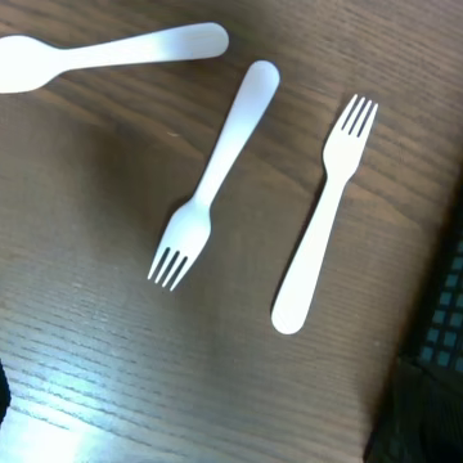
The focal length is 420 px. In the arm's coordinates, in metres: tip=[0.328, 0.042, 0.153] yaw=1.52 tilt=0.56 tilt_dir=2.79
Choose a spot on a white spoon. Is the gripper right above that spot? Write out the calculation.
White spoon: at (17, 63)
Where the gripper would land: (145, 306)
Offset right in the image ≈ -0.079 m
Offset up in the image ≈ 0.145 m
Image right, in the arm's axes = (cos(yaw), sin(yaw)) = (cos(1.52), sin(1.52)) = (0.051, 0.999)
Image up, in the arm's axes = (-sin(yaw), cos(yaw)) = (-0.999, 0.051)
Move = offset right × image right + offset up × image up = -0.079 × (0.051, 0.999) + 0.145 × (-0.999, 0.051) = (-0.149, -0.072) m
New position = tip + move = (0.328, 0.042) + (-0.149, -0.072) = (0.179, -0.030) m
Distance to move = √((-0.149)² + (-0.072)²) = 0.165 m
Lined up (within 0.02 m)? 0.165 ≥ 0.02, so no
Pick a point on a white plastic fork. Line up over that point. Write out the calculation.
White plastic fork: at (354, 124)
Where the gripper would land: (145, 306)
Offset right in the image ≈ 0.139 m
Offset up in the image ≈ 0.122 m
Image right, in the arm's axes = (cos(yaw), sin(yaw)) = (cos(1.52), sin(1.52)) = (0.051, 0.999)
Image up, in the arm's axes = (-sin(yaw), cos(yaw)) = (-0.999, 0.051)
Move = offset right × image right + offset up × image up = 0.139 × (0.051, 0.999) + 0.122 × (-0.999, 0.051) = (-0.115, 0.145) m
New position = tip + move = (0.328, 0.042) + (-0.115, 0.145) = (0.213, 0.187) m
Distance to move = √((-0.115)² + 0.145²) = 0.185 m
Lined up before moving (within 0.02 m)? 0.185 ≥ 0.02, so no
